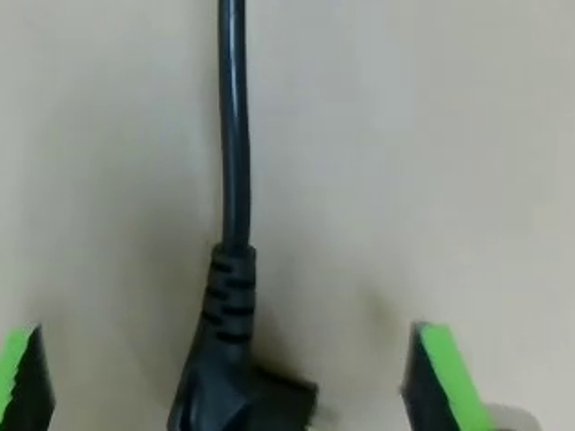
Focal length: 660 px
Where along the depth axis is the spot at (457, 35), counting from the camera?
About 19.2 cm

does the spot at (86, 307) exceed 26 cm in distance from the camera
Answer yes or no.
No

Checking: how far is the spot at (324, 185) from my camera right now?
About 18.6 cm

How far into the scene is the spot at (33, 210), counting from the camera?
About 17.0 cm

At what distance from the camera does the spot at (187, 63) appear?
About 17.6 cm

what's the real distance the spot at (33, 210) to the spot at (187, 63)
About 5.9 cm

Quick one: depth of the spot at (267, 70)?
About 18.1 cm

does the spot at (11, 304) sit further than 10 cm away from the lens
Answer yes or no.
Yes

